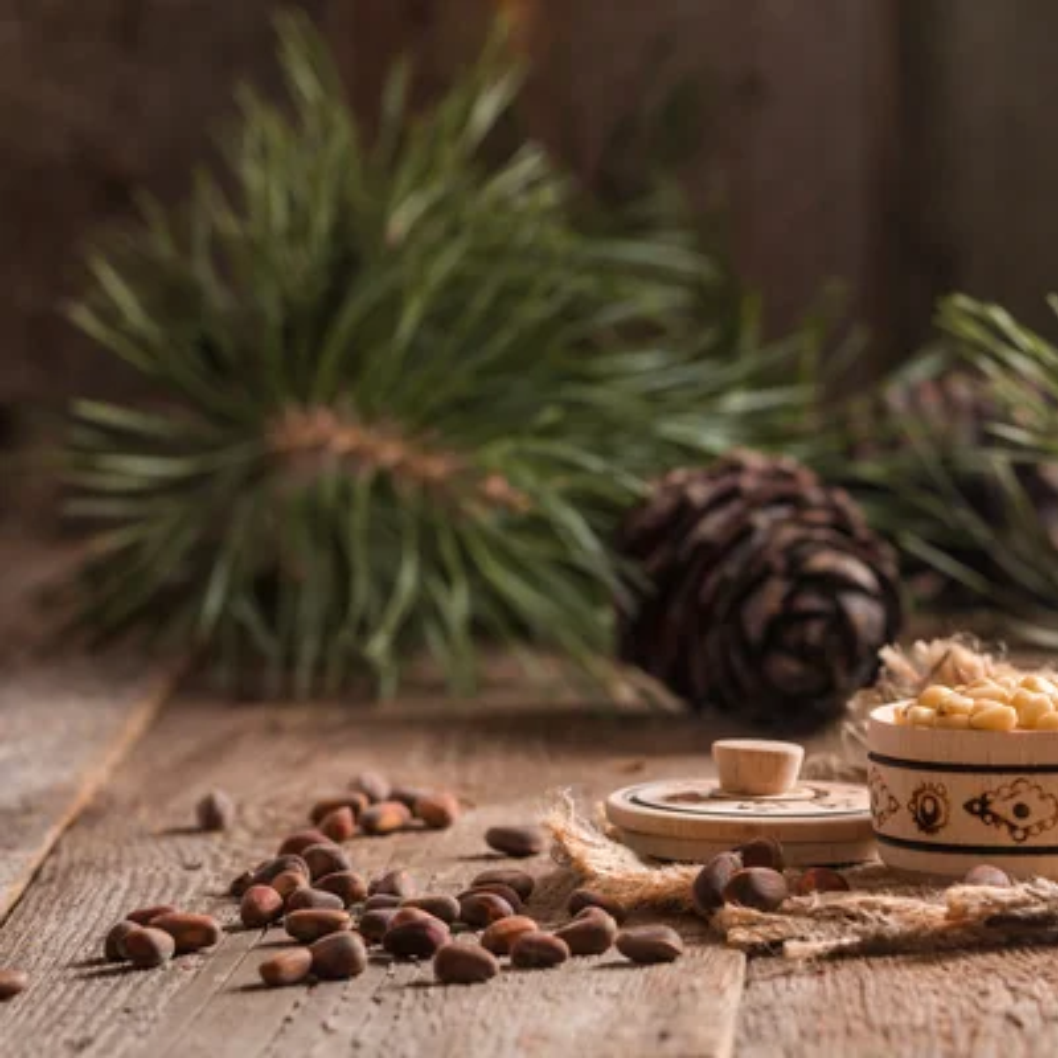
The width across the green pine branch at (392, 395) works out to twenty centimetres.
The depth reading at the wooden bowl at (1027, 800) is sixty-five centimetres.
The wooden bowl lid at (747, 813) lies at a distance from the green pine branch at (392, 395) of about thirty-two centimetres.
